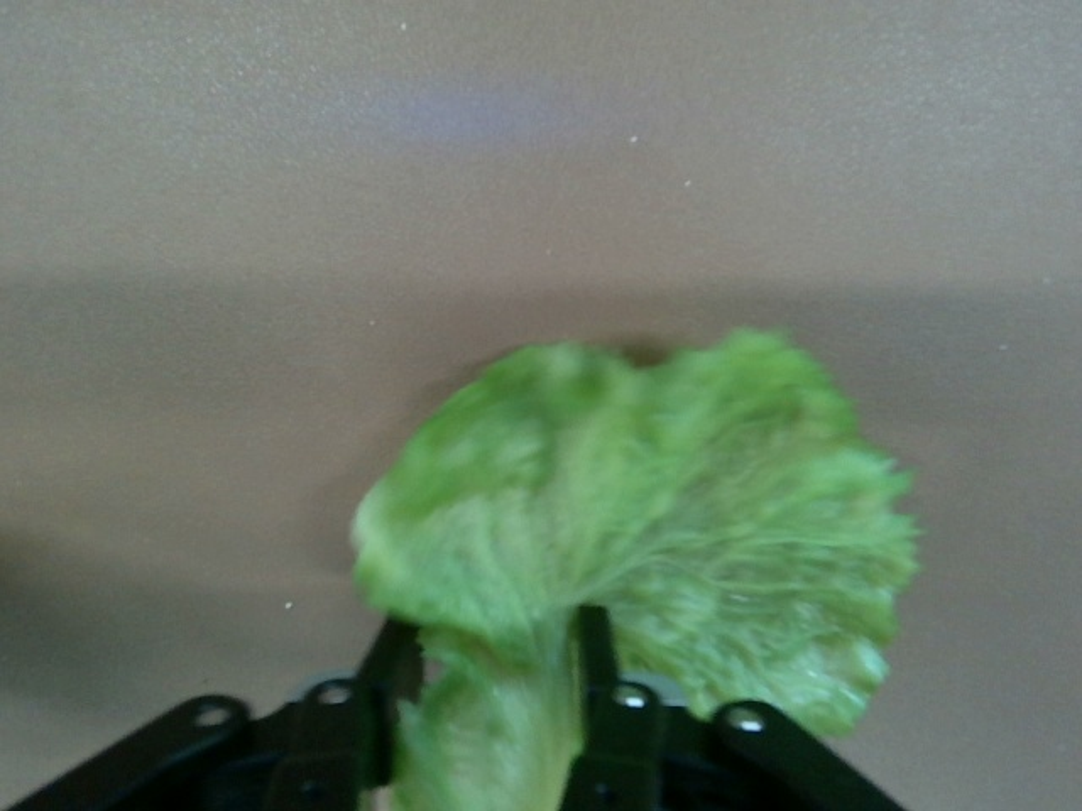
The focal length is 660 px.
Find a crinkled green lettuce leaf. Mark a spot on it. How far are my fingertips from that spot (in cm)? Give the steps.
Where the fingertips would meet: pixel (502, 646), depth: about 16.4 cm
Crinkled green lettuce leaf: pixel (700, 494), depth: about 13.6 cm
Ahead = object depth - fingertip depth = 13.6 - 16.4 = -2.8 cm
Right of the fingertips: about 4.3 cm
Down from the fingertips: about -4.2 cm
Distance = sqrt(ahead^2 + right^2 + down^2) = sqrt((-2.8)^2 + 4.3^2 + (-4.2)^2) = 6.6 cm
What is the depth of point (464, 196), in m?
0.13
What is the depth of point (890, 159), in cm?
13.0
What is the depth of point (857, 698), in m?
0.15
